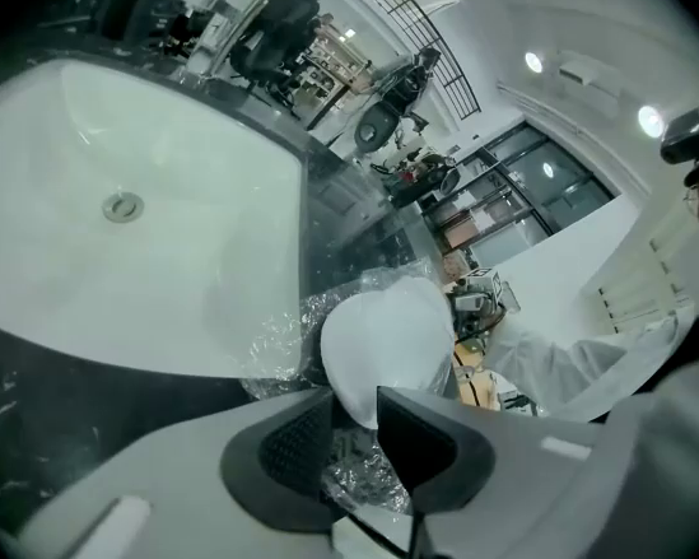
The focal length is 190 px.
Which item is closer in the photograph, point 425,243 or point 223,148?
point 223,148

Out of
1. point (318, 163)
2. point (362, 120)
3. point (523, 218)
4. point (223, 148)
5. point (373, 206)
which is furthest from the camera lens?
point (523, 218)

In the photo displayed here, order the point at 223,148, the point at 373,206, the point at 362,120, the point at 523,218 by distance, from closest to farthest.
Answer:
the point at 223,148 → the point at 373,206 → the point at 362,120 → the point at 523,218

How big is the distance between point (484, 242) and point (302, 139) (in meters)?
4.850

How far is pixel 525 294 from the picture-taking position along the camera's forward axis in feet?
9.161

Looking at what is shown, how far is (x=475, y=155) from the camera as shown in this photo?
14.444ft

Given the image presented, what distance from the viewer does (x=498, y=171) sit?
3.875 meters

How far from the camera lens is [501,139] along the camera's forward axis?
3.890 meters

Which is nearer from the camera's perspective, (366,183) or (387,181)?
(366,183)

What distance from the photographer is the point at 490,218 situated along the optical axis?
3879 millimetres

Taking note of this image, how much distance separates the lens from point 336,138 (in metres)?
1.615

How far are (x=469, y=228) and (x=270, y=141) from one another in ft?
16.811

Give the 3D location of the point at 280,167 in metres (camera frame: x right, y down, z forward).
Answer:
(-0.084, -0.138, 0.213)

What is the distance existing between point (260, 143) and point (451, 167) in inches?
124.61

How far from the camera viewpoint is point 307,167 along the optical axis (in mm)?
256

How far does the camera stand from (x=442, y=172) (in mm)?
2496

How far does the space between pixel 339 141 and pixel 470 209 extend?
413.4 centimetres

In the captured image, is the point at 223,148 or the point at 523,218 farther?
the point at 523,218

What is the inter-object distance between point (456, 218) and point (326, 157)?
17.111 ft

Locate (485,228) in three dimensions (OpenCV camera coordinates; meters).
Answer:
(3.180, -1.241, 3.909)

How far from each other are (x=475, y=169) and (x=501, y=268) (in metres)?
3.035

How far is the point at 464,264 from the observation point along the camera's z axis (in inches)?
144.05

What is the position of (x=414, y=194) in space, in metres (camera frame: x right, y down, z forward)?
(1.002, -1.341, 2.800)
